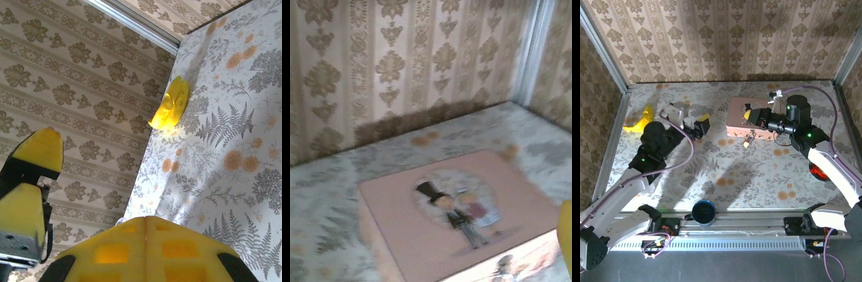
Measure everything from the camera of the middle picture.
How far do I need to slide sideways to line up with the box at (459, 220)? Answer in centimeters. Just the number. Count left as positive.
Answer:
-5.8
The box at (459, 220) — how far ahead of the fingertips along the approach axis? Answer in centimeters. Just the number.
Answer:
23.4
